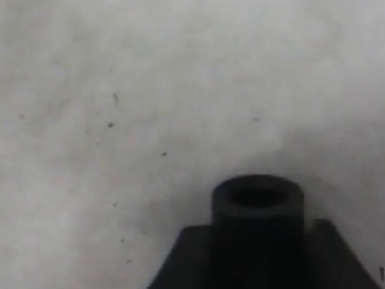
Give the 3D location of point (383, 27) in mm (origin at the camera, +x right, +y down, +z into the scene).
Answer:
(41, -25, 119)

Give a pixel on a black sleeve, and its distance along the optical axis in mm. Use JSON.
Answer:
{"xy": [258, 284], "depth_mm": 105}

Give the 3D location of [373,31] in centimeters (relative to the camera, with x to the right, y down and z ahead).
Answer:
(3.9, -2.4, 11.9)

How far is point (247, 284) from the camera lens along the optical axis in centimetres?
10.5

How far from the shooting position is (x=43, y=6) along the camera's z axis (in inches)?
4.83

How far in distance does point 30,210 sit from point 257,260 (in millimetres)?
63

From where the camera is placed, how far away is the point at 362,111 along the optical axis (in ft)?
0.42

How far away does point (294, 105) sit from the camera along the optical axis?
12.7 centimetres

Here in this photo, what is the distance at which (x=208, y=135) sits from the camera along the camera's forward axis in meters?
0.13

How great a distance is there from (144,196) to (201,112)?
0.98 inches

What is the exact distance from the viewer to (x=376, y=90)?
125mm

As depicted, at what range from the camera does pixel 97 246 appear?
144 mm

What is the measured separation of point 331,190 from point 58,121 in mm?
65

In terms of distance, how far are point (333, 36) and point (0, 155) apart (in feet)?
0.26

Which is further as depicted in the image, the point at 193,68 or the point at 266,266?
the point at 193,68

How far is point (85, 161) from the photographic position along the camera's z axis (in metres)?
0.14

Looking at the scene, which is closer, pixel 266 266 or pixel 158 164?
pixel 266 266

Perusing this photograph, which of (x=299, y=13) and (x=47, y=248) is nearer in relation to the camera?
(x=299, y=13)
